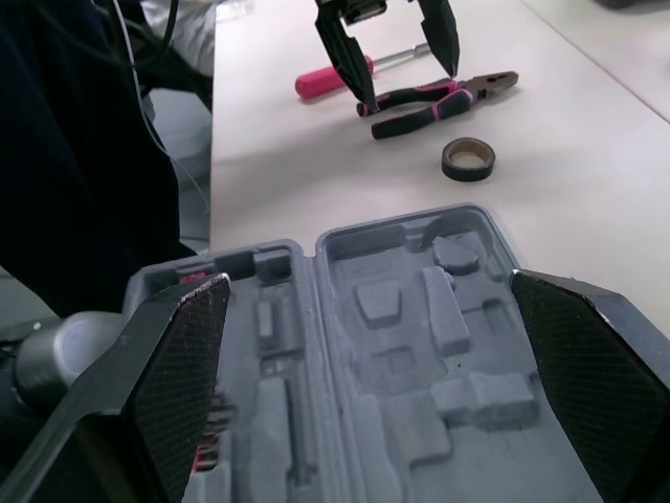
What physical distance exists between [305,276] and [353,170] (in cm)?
12.9

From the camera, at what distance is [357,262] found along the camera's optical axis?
28.1cm

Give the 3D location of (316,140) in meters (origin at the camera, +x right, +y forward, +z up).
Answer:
(-0.018, 0.386, 0.106)

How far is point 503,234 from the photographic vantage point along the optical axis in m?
0.265

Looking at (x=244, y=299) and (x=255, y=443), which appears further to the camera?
(x=244, y=299)

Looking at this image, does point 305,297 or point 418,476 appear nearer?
point 418,476

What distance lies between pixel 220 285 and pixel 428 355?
16.5 centimetres

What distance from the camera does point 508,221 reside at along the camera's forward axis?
0.291m

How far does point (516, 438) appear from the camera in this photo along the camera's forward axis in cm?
20.0

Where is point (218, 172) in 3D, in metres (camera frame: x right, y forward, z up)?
(-0.108, 0.379, 0.075)

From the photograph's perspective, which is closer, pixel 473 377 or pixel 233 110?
pixel 473 377

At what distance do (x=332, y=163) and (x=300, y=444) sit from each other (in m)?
0.234

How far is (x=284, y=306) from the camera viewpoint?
0.263m

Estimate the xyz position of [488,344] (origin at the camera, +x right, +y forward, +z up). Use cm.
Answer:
(8.6, 22.9, -5.1)

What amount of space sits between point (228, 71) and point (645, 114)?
43.6cm

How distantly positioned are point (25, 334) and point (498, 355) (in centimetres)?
33.0

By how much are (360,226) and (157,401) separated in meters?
0.226

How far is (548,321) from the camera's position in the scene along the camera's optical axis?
0.084 m

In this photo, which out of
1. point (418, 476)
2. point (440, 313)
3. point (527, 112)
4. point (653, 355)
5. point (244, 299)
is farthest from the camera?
point (527, 112)

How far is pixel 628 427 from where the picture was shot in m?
0.062

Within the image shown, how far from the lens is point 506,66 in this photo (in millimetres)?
419

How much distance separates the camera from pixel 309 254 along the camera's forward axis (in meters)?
0.299

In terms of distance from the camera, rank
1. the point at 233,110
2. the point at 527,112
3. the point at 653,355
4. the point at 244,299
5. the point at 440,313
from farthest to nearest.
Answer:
the point at 233,110 → the point at 527,112 → the point at 244,299 → the point at 440,313 → the point at 653,355
